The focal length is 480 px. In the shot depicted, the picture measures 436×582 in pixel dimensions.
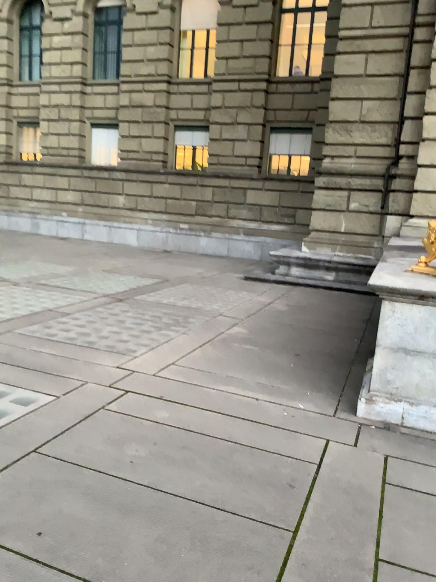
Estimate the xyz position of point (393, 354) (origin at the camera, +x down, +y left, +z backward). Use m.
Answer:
(0.57, -1.43, -3.93)

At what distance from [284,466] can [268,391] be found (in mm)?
1322

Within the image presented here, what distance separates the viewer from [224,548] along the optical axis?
230 cm

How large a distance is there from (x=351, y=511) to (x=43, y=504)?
1.67 m

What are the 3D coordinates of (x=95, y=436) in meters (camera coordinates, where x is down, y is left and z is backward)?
(1.03, 0.83, -3.29)

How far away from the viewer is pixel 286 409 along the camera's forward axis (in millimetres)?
4023

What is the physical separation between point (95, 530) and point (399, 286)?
9.13 ft

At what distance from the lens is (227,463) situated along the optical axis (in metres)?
3.09

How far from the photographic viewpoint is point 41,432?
3283 mm

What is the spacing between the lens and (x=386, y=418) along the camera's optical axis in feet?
12.7

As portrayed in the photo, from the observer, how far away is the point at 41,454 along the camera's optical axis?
3.00 meters

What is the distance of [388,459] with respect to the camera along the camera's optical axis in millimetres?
3324

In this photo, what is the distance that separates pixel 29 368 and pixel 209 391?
5.45 ft

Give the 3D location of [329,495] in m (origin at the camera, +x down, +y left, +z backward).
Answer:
(1.23, -0.65, -2.81)

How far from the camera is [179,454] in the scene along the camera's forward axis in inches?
124

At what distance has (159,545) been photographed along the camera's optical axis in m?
2.29
